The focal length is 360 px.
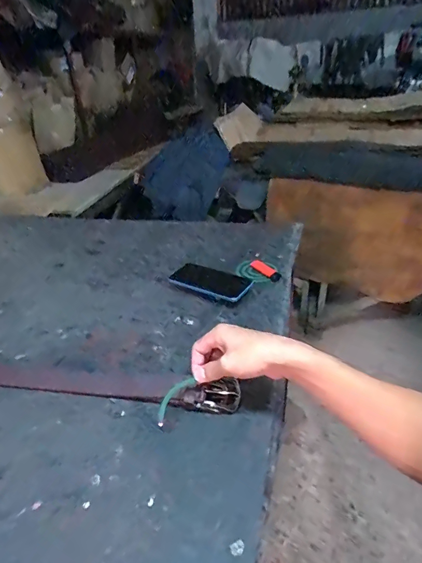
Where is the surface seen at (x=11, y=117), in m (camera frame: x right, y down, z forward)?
(-1.020, -0.840, 1.860)

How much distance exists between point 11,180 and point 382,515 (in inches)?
81.93

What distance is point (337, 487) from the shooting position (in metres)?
1.185

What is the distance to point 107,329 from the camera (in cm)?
66.5

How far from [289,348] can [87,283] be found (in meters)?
0.536

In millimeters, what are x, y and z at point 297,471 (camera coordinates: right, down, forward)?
(295, 645, 1234)

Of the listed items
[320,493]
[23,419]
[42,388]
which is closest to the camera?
[23,419]

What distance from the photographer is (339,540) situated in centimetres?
106.7

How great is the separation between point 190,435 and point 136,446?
0.221 feet

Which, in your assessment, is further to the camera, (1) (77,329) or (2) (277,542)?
(2) (277,542)

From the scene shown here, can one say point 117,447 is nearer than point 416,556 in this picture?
Yes

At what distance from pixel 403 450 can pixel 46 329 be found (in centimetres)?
59.7

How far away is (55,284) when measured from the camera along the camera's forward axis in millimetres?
809

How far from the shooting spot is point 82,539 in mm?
369

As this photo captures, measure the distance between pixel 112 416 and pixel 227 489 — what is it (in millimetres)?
183

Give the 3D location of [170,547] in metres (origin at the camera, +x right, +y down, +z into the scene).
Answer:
(-0.040, 0.259, 0.354)

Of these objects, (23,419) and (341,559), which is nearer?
(23,419)

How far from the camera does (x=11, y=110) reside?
6.241ft

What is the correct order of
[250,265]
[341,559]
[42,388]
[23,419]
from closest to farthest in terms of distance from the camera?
[23,419], [42,388], [250,265], [341,559]

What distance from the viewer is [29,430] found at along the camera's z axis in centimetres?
48.4

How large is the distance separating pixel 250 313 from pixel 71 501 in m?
0.403

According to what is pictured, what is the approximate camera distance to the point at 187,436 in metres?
0.462

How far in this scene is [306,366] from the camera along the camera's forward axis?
1.339 ft
